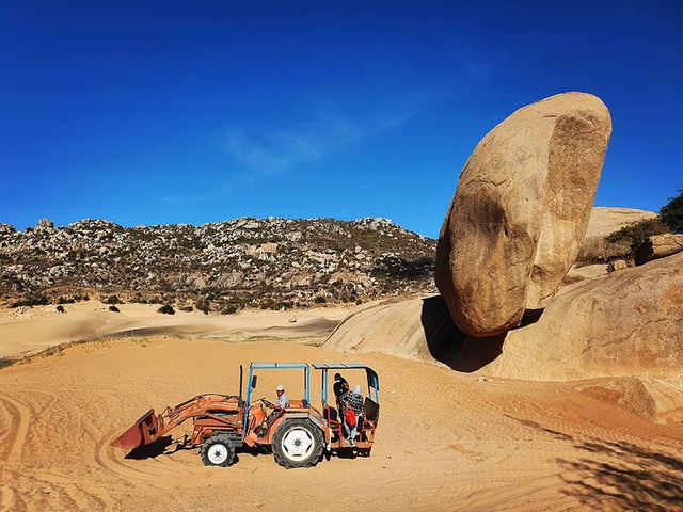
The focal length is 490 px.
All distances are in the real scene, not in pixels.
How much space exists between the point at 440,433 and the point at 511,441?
1.62 metres

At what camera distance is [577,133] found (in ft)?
51.3

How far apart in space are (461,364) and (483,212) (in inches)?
251

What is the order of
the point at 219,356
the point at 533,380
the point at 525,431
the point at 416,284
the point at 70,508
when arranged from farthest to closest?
the point at 416,284 → the point at 219,356 → the point at 533,380 → the point at 525,431 → the point at 70,508

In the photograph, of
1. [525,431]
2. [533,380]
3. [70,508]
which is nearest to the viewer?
[70,508]

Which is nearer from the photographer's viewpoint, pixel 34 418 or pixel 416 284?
pixel 34 418

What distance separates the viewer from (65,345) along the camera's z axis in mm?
22875

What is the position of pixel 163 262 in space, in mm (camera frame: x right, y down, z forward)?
(-24641, 962, 68375)

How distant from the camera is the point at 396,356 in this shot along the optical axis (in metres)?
21.0

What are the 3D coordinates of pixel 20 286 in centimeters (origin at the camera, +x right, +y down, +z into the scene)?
(-3614, 343, 5556)

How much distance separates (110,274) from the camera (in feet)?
209

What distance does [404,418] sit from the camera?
12.8 meters

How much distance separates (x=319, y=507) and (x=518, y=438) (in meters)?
5.72

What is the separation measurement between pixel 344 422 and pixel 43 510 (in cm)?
494

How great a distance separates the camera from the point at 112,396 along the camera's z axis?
14.3 m

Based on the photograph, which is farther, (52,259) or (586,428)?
(52,259)

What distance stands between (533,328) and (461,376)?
10.0ft

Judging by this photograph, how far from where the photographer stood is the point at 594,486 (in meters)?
7.22

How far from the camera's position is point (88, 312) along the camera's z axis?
47.0 m

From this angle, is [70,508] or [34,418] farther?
[34,418]

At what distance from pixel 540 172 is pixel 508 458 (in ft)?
28.8

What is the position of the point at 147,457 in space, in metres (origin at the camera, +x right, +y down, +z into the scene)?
(-3.74, 3.89, 9.53)

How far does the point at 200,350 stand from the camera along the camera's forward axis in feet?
65.7
